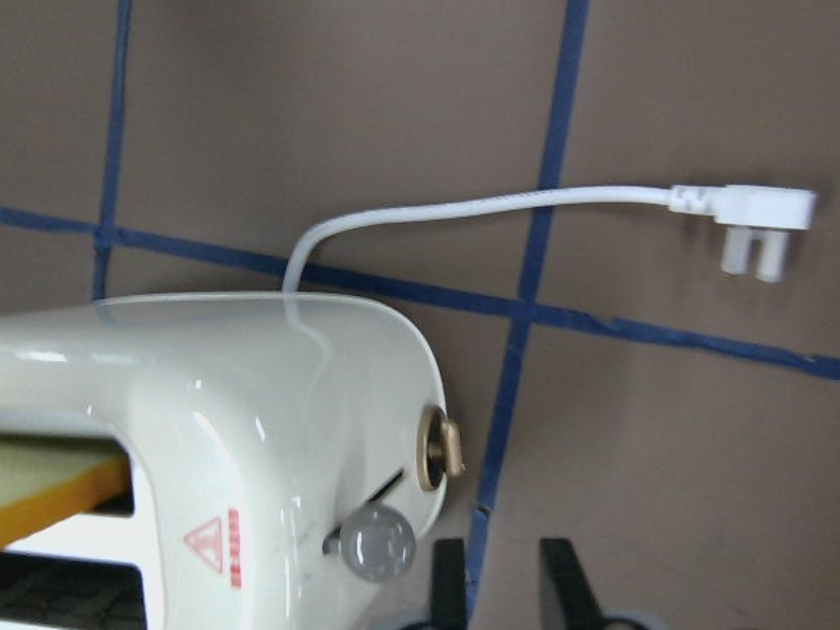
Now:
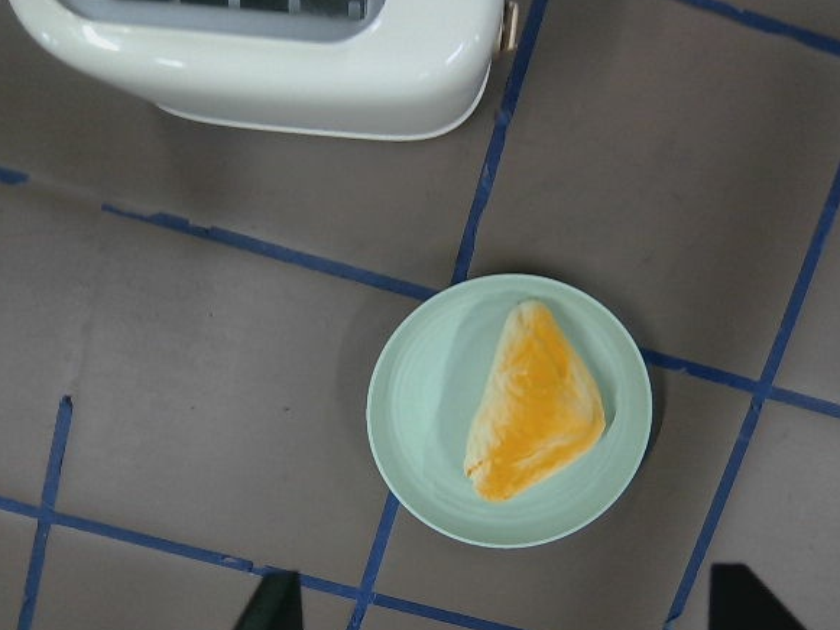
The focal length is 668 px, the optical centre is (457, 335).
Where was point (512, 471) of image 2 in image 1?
out of view
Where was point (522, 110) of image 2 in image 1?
[506, 505]
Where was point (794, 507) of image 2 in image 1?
out of view
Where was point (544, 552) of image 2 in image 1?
out of view
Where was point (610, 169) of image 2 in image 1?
[636, 579]
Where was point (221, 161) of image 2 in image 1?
hidden
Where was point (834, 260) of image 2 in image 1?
out of view
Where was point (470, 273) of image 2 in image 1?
out of view
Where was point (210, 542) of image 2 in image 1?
out of view
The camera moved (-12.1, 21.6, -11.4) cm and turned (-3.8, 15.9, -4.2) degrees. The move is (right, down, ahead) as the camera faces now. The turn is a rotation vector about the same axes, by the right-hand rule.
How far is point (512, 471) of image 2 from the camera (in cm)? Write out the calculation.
Same point in image 1: out of view, so can't triangulate
Estimated depth ≈ 46.1 cm
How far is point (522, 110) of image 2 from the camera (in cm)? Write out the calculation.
Same point in image 1: (506, 505)
Lens distortion: small
With the camera's turn undone = (506, 505) rotated by (3.8, -15.9, 4.2) degrees = (308, 458)
Shift in y = 458 − 110 = 348 px
Pixels from centre = 458 − 335 = 123 px
Depth = (focal length × move down − pixels from centre × move ahead) / shift = (668 × 21.6 − 123 × (-11.4)) / 348 = (14428.8 − (-1402.2)) / 348 = 15831 / 348 = 45.5 cm
